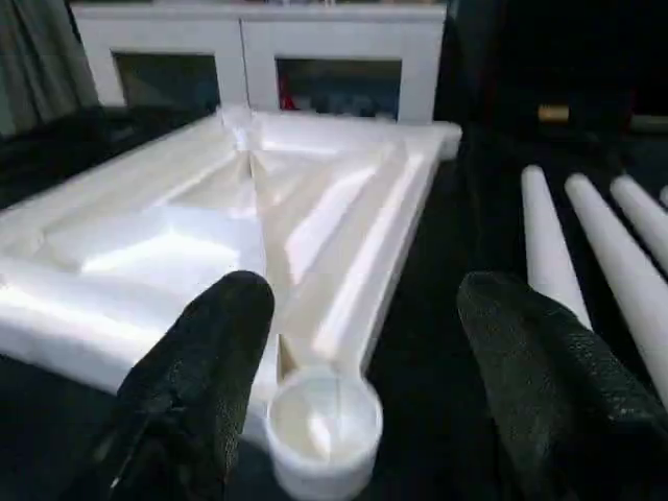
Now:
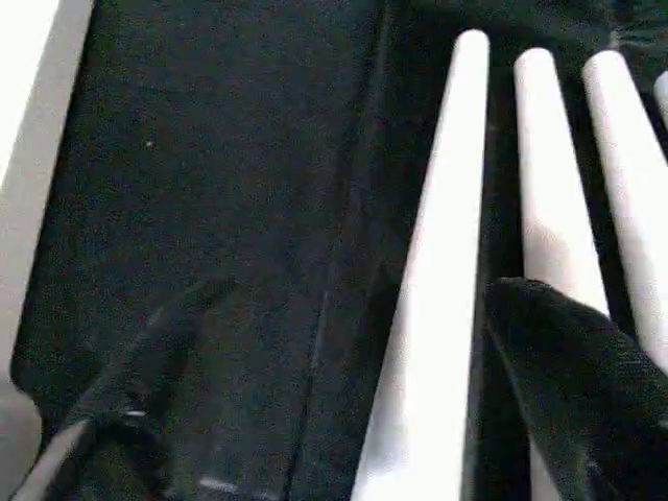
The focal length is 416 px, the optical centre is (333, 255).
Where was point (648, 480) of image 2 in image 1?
on the gripper
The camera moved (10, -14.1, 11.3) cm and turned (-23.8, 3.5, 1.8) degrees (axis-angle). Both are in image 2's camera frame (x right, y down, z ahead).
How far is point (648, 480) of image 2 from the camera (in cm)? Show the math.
Same point in image 1: it moves with the camera, so can't triangulate
Depth by eye ≈ 5.5 cm
